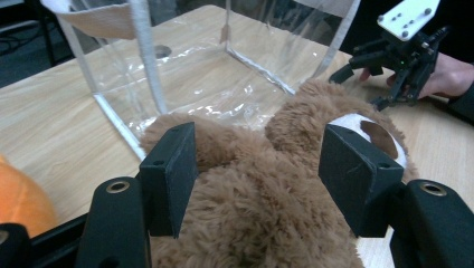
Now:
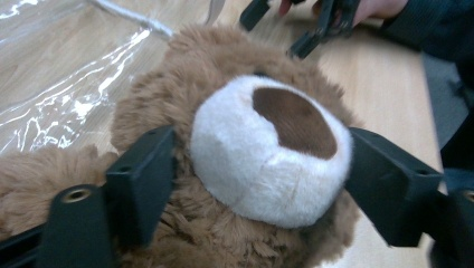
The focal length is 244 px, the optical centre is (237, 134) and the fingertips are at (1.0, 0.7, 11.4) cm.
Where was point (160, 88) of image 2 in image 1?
[307, 110]
